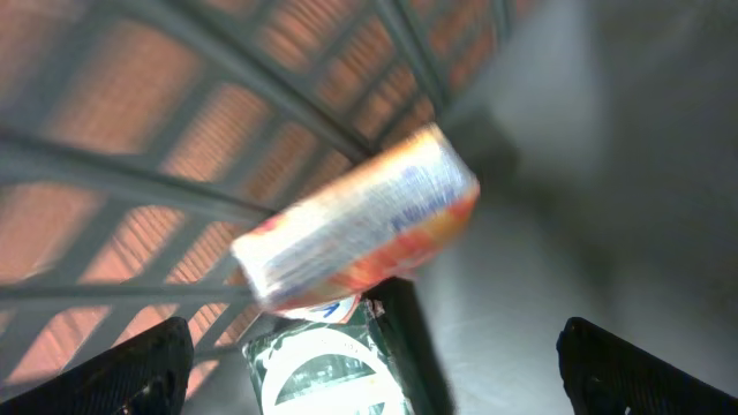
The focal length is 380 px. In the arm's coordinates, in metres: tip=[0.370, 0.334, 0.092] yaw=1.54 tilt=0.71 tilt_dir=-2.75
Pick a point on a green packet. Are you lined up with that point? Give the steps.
Green packet: pixel (321, 364)
Spot straight below the gripper: (426, 313)
Gap right in the picture ≈ -0.039 m
Gap up in the picture ≈ -0.020 m
Picture right, in the arm's axes = (cos(yaw), sin(yaw)) = (cos(1.54), sin(1.54)) = (0.031, 1.000)
Picture up, in the arm's axes = (-sin(yaw), cos(yaw)) = (-1.000, 0.031)
Move = gap right · picture right + gap up · picture up = -0.039 · (0.031, 1.000) + (-0.020) · (-1.000, 0.031) = (0.019, -0.040) m
Target = tip + move = (0.370, 0.334) + (0.019, -0.040) = (0.389, 0.294) m
Length of the move = √(0.019² + (-0.040)²) = 0.044 m
Lined up (within 0.02 m)? 0.044 ≥ 0.02, so no
